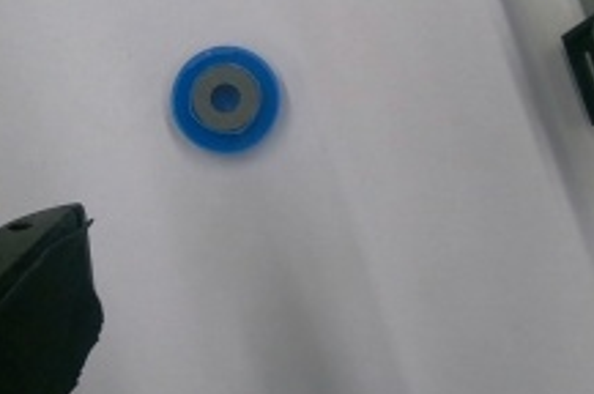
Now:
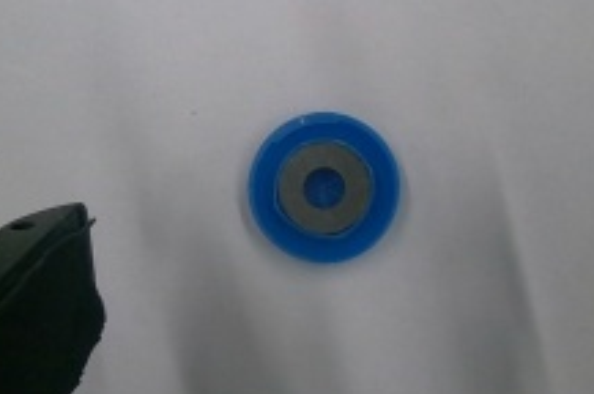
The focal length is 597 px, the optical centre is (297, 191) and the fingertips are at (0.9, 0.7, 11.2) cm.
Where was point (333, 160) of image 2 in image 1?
[230, 78]
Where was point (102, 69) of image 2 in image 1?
[60, 27]
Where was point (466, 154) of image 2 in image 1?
[328, 70]
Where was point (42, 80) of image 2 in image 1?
[14, 38]
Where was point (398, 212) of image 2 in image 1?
[281, 110]
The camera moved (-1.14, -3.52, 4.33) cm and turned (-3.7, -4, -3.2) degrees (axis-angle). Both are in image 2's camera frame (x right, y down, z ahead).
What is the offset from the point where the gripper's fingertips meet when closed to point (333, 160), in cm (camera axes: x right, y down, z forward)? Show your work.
Match in image 1: (230, 78)
Lens distortion: small
Corrected for the turn = (230, 78) rotated by (3.7, 4, 3.2) degrees = (279, 36)
Parallax in y = 36 - 160 = -124 px
Pixels from centre = 36 - 191 = -155 px
Depth = (focal length * move down - pixels from centre * move ahead) / parallax = (597 * (-3.52) - (-155) * 4.33) / (-124) = (-2101.44 - (-671.15)) / (-124) = -1430.29 / (-124) = 11.5 cm
Right of the camera = (x - centre x) * depth / focal length = (333 - 297) * 11.5 / 597 = 0.7 cm
Down from the camera = (y - centre y) * depth / focal length = (160 - 191) * 11.5 / 597 = -0.6 cm
Offset = (right, down, depth) - fingertips = (0.7, -0.6, 11.5) - (0.9, 0.7, 11.2) = (-0.2, -1.3, 0.3) cm
Between the fingers? maybe
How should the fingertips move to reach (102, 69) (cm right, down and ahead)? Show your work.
Match in image 1: (60, 27)
Lens distortion: small
Corrected for the turn = (60, 27) rotated by (3.7, 4, 3.2) degrees = (113, -23)
Parallax in y = -23 - 69 = -92 px
Pixels from centre = -23 - 191 = -214 px
Depth = (focal length * move down - pixels from centre * move ahead) / parallax = (597 * (-3.52) - (-214) * 4.33) / (-92) = (-2101.44 - (-926.62)) / (-92) = -1174.82 / (-92) = 12.8 cm
Right of the camera = (x - centre x) * depth / focal length = (102 - 297) * 12.8 / 597 = -4.2 cm
Down from the camera = (y - centre y) * depth / focal length = (69 - 191) * 12.8 / 597 = -2.6 cm
Offset = (right, down, depth) - fingertips = (-4.2, -2.6, 12.8) - (0.9, 0.7, 11.2) = (-5.1, -3.3, 1.6) cm
Between the fingers? no
